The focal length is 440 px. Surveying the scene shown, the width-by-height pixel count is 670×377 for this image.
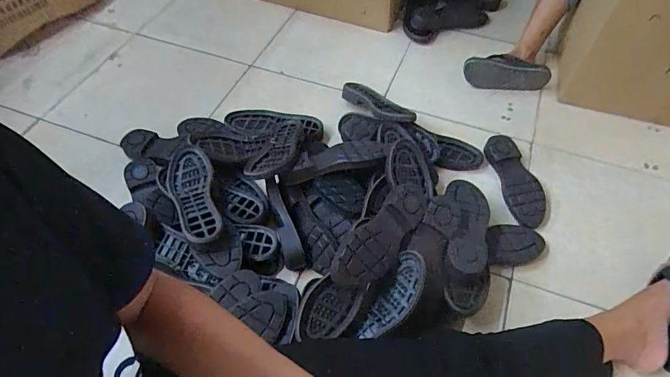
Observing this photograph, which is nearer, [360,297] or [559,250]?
[360,297]

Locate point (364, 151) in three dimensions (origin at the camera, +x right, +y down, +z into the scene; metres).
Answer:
(0.064, -0.080, 0.943)

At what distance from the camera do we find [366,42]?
138.6 centimetres

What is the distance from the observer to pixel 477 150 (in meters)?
1.071

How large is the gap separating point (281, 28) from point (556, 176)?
0.891 m

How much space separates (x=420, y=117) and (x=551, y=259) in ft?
1.518

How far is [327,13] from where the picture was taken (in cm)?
148.9

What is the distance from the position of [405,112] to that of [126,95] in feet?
2.747

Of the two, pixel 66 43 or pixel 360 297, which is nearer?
pixel 360 297

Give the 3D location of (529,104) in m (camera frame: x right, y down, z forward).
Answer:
(0.528, -0.227, 1.183)

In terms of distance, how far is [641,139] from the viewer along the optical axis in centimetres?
110.3

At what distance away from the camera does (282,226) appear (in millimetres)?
897

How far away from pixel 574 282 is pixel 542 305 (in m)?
0.121

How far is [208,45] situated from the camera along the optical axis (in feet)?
4.766

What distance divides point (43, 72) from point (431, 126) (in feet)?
3.802

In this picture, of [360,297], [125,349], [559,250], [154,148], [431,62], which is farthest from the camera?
[431,62]

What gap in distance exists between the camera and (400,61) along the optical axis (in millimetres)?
1297

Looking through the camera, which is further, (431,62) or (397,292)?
(431,62)

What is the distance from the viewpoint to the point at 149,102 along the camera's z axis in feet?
4.174

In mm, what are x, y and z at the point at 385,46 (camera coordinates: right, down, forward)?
(157, -440, 1350)

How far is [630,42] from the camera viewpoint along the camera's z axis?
3.284 feet

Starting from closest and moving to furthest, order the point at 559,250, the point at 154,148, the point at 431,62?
the point at 559,250
the point at 154,148
the point at 431,62

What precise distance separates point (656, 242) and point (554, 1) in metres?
0.650
